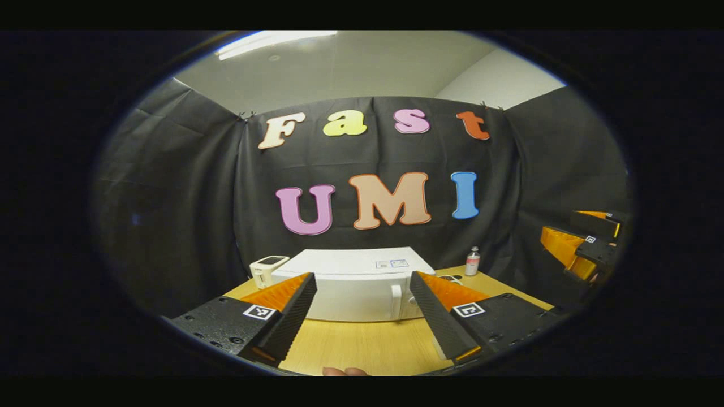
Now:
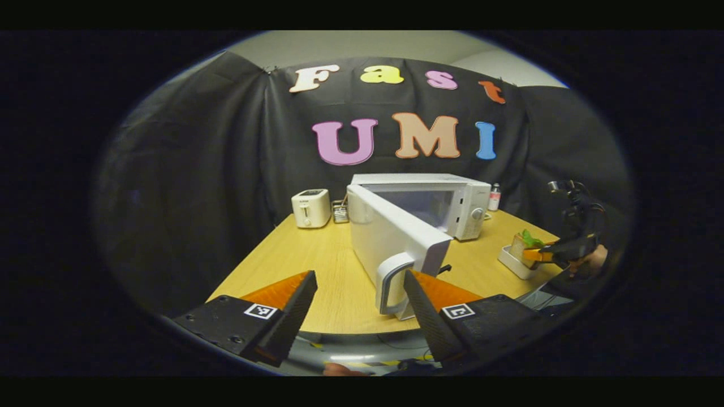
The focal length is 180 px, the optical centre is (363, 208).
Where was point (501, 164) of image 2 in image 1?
[486, 218]
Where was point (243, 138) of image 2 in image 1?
[215, 201]
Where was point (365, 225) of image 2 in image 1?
hidden
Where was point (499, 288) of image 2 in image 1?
hidden
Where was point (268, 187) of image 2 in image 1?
[241, 248]
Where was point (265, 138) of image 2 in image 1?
[236, 200]
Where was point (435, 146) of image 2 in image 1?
[399, 212]
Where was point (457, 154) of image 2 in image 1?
[427, 218]
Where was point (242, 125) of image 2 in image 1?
[214, 187]
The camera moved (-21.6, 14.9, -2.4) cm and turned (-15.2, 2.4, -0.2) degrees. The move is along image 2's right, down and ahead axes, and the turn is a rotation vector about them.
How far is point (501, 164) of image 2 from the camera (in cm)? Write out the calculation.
In image 1: (486, 218)
Lens distortion: too large to triangulate
Estimated depth ≈ 75.0 cm
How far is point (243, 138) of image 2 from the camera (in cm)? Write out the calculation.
In image 1: (215, 201)
Lens distortion: too large to triangulate
Estimated depth ≈ 64.3 cm
